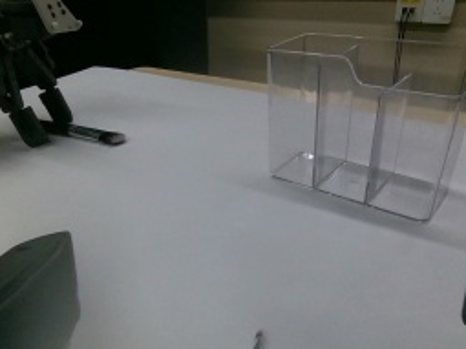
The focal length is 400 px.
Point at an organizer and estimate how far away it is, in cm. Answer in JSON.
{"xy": [371, 95], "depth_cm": 24.1}
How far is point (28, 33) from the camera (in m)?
0.362
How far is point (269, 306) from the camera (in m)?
0.214
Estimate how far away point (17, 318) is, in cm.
6.5
